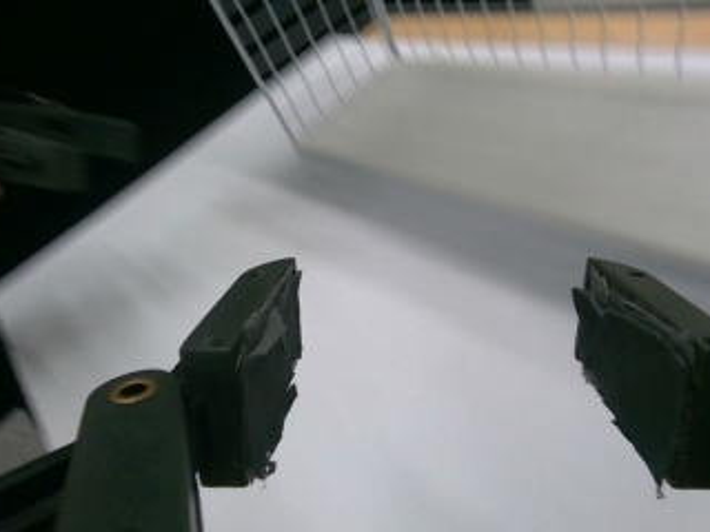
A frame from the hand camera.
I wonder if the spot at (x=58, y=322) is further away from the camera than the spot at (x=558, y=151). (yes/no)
Yes
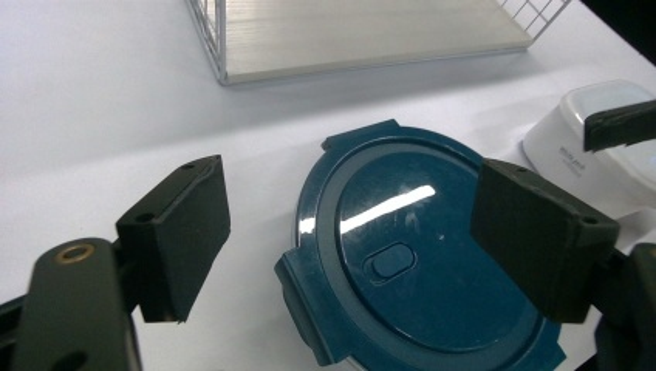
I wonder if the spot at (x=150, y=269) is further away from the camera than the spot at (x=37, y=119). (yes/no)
No
